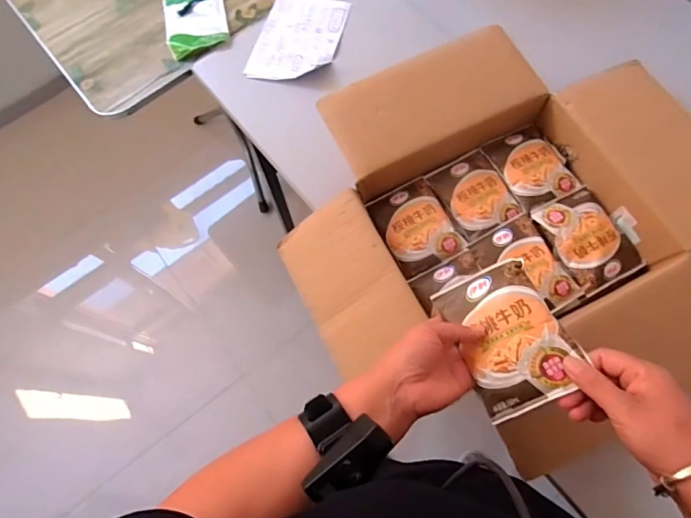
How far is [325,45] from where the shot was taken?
0.787 meters

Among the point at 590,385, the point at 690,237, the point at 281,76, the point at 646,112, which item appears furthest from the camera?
the point at 281,76

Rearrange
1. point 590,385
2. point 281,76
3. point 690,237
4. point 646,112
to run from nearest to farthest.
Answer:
1. point 590,385
2. point 690,237
3. point 646,112
4. point 281,76

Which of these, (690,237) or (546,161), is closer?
(690,237)

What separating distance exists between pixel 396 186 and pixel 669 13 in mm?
637

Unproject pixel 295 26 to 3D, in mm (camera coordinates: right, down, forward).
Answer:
(-92, -429, 802)

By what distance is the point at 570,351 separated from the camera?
0.396 meters

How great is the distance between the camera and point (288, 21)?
80.8cm

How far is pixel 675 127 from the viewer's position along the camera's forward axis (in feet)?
1.882

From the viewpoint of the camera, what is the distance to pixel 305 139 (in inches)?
31.83

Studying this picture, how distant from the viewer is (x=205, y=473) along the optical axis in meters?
0.366

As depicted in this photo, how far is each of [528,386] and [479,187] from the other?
0.311m

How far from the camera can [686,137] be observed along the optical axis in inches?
22.36

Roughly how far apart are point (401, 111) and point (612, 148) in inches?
11.27

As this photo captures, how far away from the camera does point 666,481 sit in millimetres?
325

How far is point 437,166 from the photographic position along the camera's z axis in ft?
2.073

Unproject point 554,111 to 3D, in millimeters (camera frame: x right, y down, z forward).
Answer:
(297, -209, 625)

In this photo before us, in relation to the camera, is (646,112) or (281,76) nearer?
(646,112)

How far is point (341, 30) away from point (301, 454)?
2.394ft

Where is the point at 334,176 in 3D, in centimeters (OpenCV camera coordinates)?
(-2.0, -15.8, 83.5)

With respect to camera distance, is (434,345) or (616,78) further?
(616,78)

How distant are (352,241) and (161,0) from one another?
675mm

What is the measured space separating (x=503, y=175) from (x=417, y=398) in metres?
0.387
